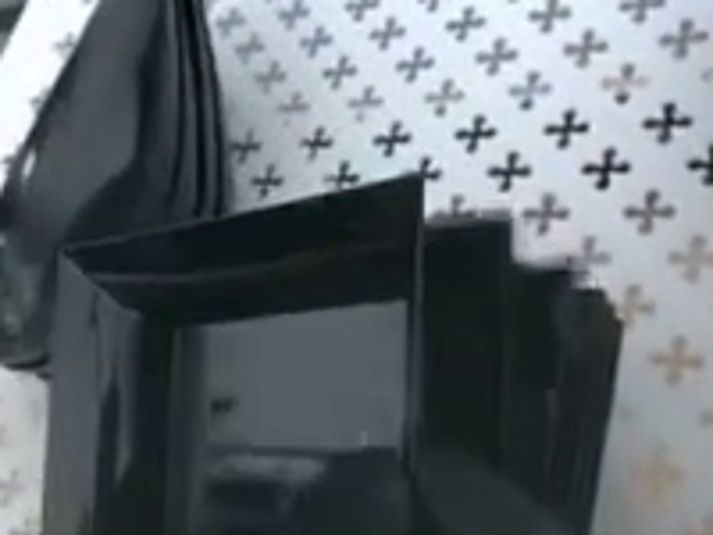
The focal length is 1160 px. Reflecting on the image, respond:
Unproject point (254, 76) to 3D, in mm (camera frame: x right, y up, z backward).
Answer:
(-20, 38, -230)

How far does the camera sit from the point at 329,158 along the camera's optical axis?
0.208 metres

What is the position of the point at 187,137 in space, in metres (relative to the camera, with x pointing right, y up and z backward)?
(-0.031, 0.023, -0.207)

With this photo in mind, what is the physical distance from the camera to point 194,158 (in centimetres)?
20.7

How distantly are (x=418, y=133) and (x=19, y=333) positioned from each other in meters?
0.079

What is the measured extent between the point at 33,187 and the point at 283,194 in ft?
0.150

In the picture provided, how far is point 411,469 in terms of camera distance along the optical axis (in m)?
0.098

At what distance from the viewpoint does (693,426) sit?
0.503 feet

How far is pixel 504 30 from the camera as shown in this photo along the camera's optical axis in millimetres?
204

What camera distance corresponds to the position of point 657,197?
0.570 ft

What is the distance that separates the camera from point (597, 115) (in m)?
0.186

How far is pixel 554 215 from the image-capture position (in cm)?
18.0

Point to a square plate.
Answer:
[237, 451]
